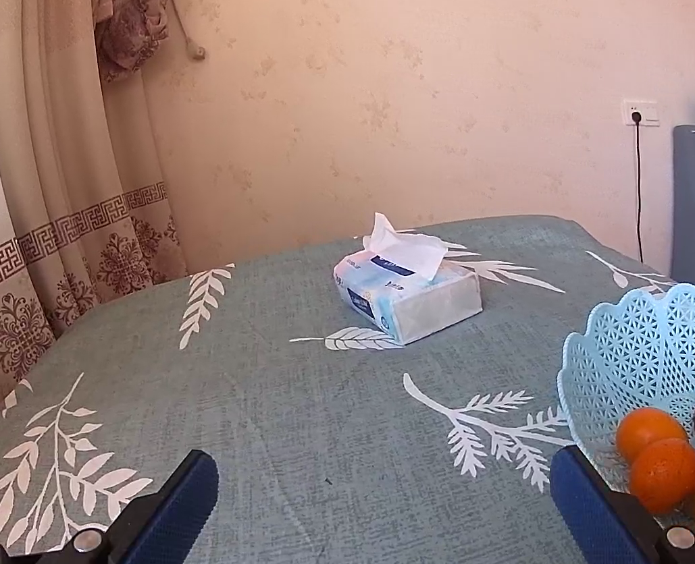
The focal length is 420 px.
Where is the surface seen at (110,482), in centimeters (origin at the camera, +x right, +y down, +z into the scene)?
(-18.1, 14.1, 24.7)

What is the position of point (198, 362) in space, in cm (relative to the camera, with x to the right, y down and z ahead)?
(-14.7, 7.5, 38.4)

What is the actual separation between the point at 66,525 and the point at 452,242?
0.509 m

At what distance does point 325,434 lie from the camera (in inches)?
10.43

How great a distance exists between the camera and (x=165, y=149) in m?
1.069

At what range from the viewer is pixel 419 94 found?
107.0 cm

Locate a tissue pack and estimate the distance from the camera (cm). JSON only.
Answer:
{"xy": [408, 293], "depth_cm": 33.6}

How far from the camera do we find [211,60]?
39.35 inches

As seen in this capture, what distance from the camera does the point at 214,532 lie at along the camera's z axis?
0.657ft

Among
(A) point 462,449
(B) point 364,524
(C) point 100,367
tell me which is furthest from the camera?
(C) point 100,367

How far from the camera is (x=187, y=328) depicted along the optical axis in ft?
1.501

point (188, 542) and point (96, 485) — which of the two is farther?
point (96, 485)

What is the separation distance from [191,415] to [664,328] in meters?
0.367

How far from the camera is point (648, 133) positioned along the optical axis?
1110mm

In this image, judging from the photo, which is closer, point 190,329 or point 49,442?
point 49,442

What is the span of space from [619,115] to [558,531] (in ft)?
4.620

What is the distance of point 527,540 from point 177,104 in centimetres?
121.9

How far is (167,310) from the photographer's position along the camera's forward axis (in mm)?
500
